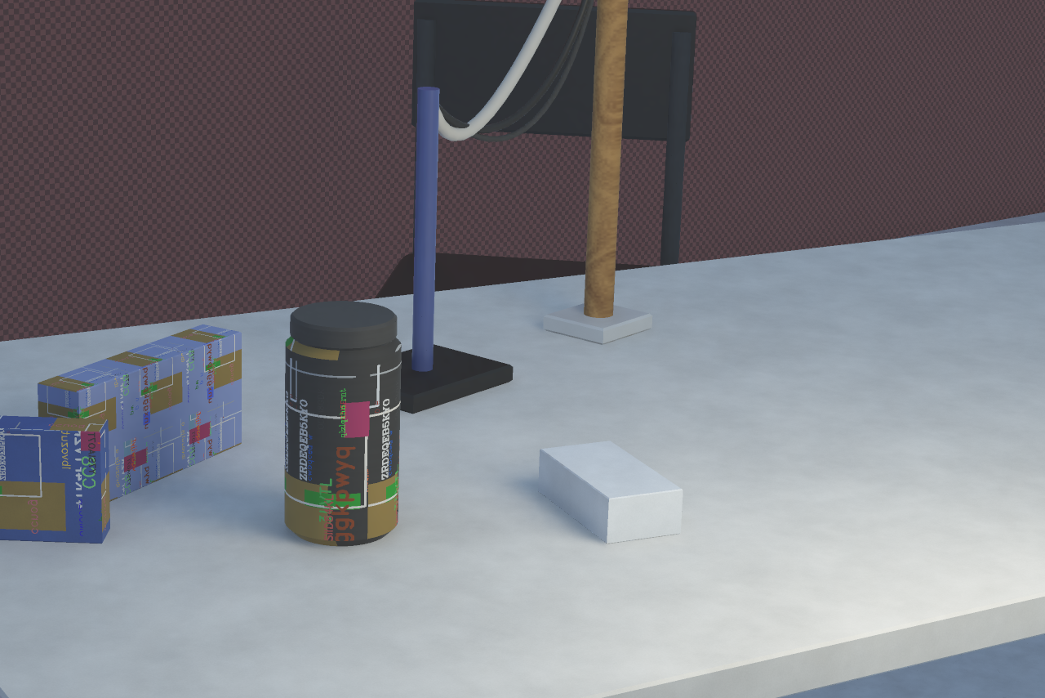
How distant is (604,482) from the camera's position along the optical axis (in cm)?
147.1

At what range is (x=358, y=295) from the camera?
458.0cm

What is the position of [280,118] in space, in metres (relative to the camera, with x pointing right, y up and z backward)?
(-0.480, 0.455, -4.352)

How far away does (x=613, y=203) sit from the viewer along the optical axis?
190.7cm

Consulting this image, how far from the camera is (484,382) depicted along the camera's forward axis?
1762mm

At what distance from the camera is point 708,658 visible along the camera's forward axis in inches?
50.44

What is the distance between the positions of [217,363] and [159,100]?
2.68 meters

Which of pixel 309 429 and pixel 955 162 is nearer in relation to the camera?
pixel 309 429

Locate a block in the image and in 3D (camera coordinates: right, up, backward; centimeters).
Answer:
(610, 492), at (5.8, -9.5, -145.3)

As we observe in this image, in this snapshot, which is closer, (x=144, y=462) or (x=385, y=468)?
(x=385, y=468)

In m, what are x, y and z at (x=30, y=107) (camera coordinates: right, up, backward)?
(-0.897, 0.440, -4.004)

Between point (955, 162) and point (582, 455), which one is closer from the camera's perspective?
point (582, 455)

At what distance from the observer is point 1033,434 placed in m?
1.71

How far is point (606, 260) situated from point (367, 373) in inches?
21.97

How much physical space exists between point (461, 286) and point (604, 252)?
1.29 m

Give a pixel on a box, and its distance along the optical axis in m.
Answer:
(157, 403), 1.522 m

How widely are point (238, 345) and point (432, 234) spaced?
0.690ft

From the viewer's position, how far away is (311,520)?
1.42m

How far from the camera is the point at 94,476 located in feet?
4.62
